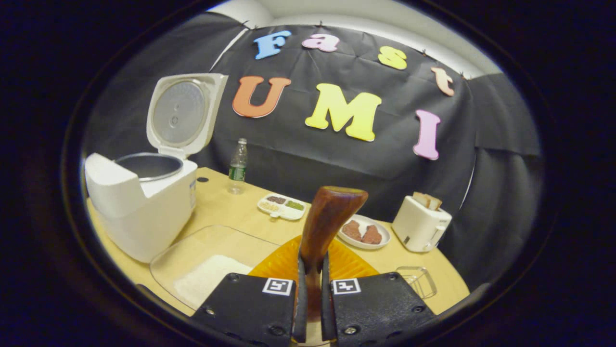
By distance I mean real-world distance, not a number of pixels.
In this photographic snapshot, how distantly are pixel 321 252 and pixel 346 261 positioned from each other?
0.022 meters

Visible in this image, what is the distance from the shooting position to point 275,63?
69.5 centimetres

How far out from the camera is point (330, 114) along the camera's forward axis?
741 millimetres

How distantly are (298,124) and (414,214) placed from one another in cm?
70.2

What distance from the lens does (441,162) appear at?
2.250 ft

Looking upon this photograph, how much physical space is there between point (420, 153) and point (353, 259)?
872 millimetres

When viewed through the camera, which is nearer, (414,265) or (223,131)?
(414,265)

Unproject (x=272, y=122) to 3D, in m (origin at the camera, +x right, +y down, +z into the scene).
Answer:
(-0.202, -0.331, 0.767)

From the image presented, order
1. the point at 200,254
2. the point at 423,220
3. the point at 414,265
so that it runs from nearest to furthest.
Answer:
the point at 200,254
the point at 414,265
the point at 423,220

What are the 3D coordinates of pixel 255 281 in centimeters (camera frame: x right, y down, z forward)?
(-3.0, 6.4, 6.1)

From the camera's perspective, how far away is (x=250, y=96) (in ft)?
2.450

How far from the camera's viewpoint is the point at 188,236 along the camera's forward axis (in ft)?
0.811

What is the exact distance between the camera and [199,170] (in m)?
0.691

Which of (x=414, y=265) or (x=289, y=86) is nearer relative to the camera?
(x=414, y=265)

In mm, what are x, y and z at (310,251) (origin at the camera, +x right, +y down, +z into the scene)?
(0, 55, 88)

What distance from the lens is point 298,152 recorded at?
78.1 centimetres

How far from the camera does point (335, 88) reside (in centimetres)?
71.1

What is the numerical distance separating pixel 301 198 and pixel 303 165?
0.199 metres

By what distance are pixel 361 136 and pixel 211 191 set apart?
0.753 m

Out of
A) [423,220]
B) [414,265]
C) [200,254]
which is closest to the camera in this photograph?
[200,254]

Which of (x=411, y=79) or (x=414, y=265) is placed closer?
(x=414, y=265)

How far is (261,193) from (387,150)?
66.7cm

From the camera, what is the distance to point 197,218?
1.074ft
